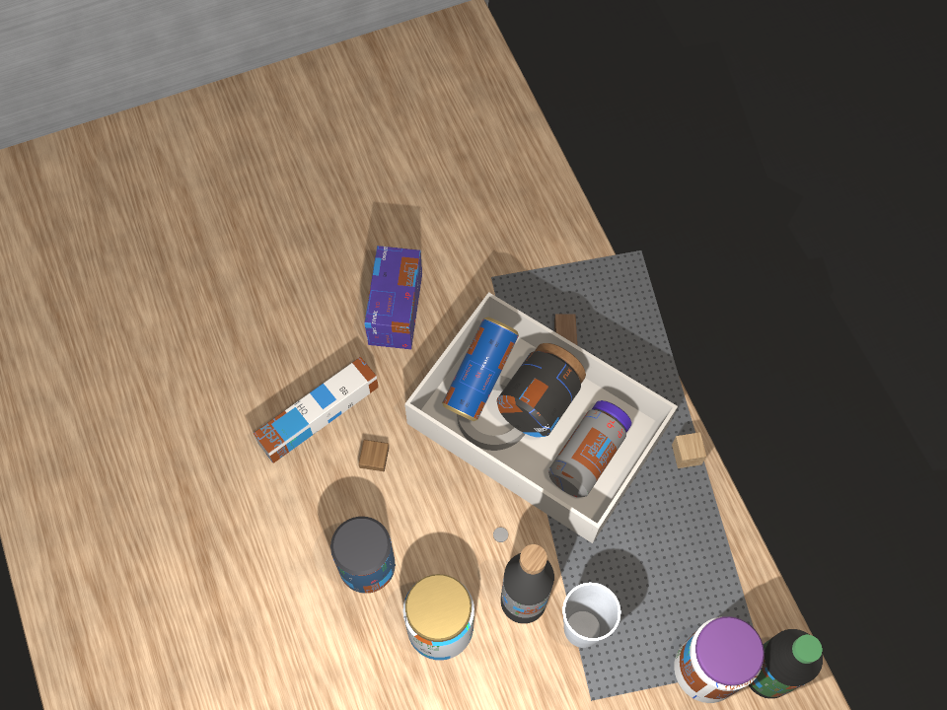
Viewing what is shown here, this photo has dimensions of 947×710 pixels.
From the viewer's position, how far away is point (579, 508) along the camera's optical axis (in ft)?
5.088

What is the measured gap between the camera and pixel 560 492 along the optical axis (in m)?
1.559

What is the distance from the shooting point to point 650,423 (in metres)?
1.600

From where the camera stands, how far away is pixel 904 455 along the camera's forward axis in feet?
7.320

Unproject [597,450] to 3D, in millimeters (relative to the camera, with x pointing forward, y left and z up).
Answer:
(1521, -162, -125)

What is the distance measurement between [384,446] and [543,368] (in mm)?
242

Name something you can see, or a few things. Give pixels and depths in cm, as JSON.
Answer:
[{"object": "block", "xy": [689, 450], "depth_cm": 155.1}]

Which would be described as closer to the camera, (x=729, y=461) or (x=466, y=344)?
(x=466, y=344)

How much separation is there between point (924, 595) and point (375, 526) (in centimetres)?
119.6

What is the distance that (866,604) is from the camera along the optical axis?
211.5 cm

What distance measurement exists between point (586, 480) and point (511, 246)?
39.4 centimetres

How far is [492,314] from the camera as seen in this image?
1639 mm

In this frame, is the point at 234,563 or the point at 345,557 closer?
the point at 345,557

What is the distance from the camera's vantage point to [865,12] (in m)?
2.660

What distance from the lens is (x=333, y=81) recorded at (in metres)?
1.830

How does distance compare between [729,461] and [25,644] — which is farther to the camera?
[729,461]

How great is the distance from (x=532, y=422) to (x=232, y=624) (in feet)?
1.525

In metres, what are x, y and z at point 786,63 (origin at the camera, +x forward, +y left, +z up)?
(2.600, -0.702, 0.653)
